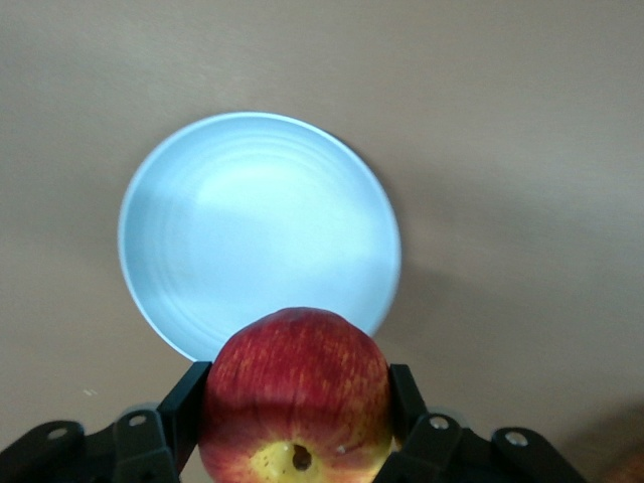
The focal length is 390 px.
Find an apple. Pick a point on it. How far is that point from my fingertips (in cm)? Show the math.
Where the fingertips would meet: at (300, 393), depth ≈ 16.4 cm
Apple: at (298, 397), depth ≈ 11.7 cm
Forward = object depth - fingertip depth = 11.7 - 16.4 = -4.7 cm
Right of the fingertips ≈ 0.2 cm
Down from the fingertips ≈ -1.7 cm
Total distance = sqrt(forward^2 + right^2 + down^2) = sqrt((-4.7)^2 + 0.2^2 + (-1.7)^2) = 5.0 cm
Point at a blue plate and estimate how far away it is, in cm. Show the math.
Position in the image: (254, 216)
Edge pixels: (119, 252), (392, 209)
Size in the image = sqrt((392 - 119)^2 + (252 - 209)^2) = 276 px
True size ≈ 19.5 cm
Distance = focal length * true size / size in the image = 390 * 19.5 / 276 = 27.6 cm
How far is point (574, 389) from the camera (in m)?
0.326
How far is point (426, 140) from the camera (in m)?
0.275
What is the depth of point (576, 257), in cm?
29.4
